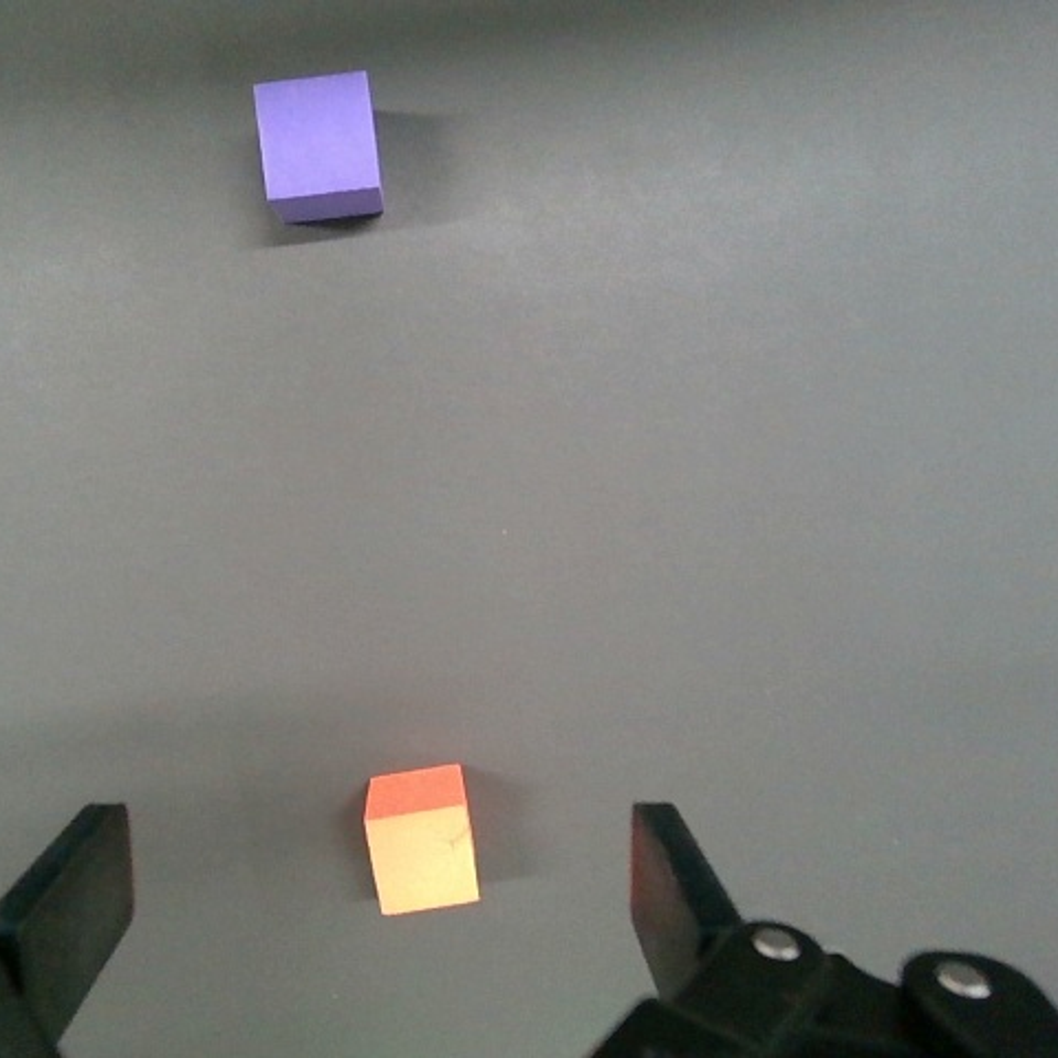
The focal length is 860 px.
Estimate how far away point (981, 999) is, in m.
0.092
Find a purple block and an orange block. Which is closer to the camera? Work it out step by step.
Purple block: at (314, 120), depth ≈ 45.4 cm
Orange block: at (417, 810), depth ≈ 51.0 cm
Comparison: 45.4 < 51.0
Closer to the camera: purple block
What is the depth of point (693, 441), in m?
0.531
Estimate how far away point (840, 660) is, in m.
0.550
